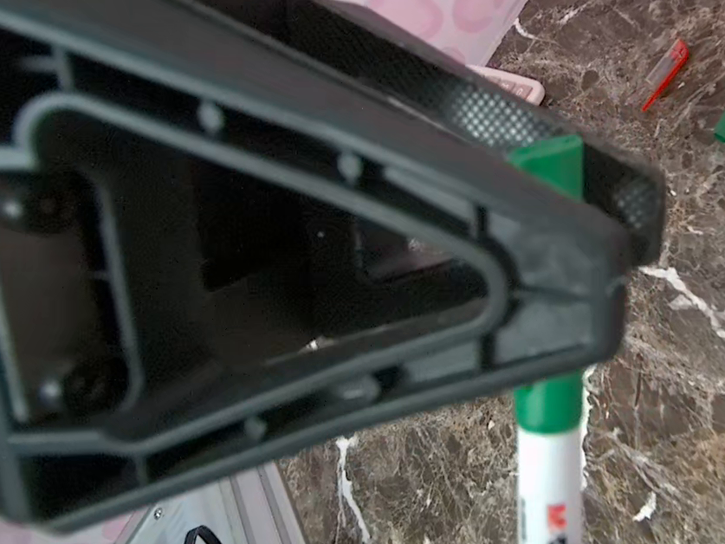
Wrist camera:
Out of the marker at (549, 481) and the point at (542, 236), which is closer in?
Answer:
The point at (542, 236)
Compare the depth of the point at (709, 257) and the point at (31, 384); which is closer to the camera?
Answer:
The point at (31, 384)
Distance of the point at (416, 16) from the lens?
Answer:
About 562mm
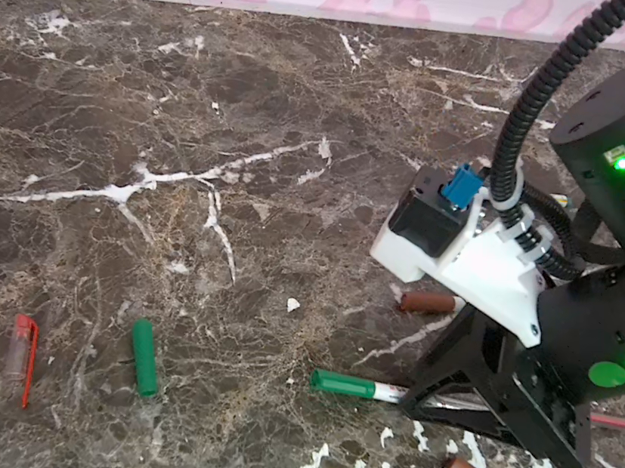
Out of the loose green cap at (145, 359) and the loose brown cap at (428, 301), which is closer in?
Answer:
The loose green cap
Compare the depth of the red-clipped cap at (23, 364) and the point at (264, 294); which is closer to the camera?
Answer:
The red-clipped cap at (23, 364)
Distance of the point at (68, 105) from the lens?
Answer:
About 377mm
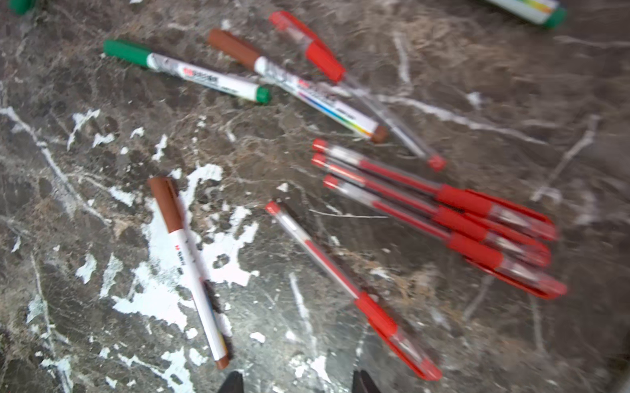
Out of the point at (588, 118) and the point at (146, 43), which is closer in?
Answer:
The point at (588, 118)
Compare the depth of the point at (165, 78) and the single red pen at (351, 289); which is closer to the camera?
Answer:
The single red pen at (351, 289)
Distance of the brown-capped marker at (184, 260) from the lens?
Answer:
About 190mm
